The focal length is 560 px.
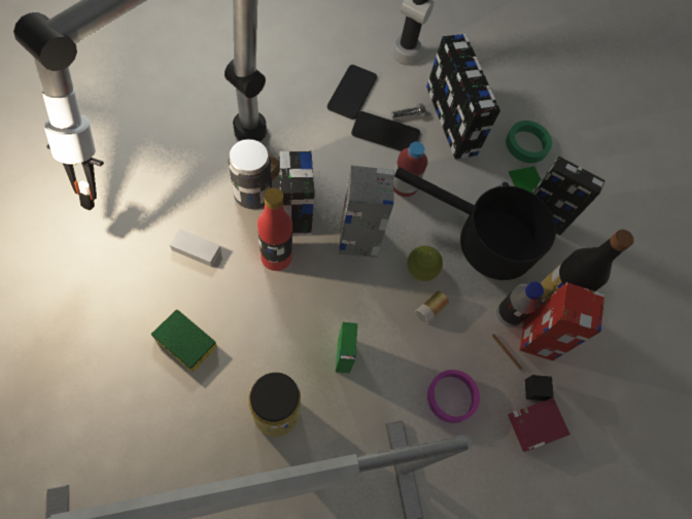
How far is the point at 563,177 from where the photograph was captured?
1053 millimetres

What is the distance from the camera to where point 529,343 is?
103.0 centimetres

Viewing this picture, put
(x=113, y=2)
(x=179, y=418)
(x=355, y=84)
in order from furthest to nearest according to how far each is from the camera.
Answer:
1. (x=355, y=84)
2. (x=179, y=418)
3. (x=113, y=2)

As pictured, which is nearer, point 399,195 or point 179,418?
point 179,418

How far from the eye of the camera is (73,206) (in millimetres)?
1118

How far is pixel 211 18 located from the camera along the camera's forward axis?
4.448 ft

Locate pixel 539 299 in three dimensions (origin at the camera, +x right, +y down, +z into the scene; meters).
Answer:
(0.350, 0.072, 1.003)

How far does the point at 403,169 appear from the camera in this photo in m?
1.079

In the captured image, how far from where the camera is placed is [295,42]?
1.349 m

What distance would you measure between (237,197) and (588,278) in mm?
669

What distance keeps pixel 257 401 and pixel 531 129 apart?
2.902 feet

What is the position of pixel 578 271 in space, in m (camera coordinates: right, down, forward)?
(0.392, 0.020, 0.934)

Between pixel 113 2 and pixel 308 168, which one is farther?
pixel 308 168

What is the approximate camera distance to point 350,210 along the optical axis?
3.174ft

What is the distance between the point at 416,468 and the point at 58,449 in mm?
577

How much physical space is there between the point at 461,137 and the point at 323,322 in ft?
1.622

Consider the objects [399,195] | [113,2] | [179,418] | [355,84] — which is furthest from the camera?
[355,84]

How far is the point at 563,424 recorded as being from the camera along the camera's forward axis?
39.19 inches

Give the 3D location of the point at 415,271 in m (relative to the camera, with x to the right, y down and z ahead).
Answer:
(0.134, 0.023, 1.077)

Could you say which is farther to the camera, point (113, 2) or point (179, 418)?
point (179, 418)

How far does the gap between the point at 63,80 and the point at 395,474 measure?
0.796m

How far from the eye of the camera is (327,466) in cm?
59.2

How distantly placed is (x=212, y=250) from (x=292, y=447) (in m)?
0.390
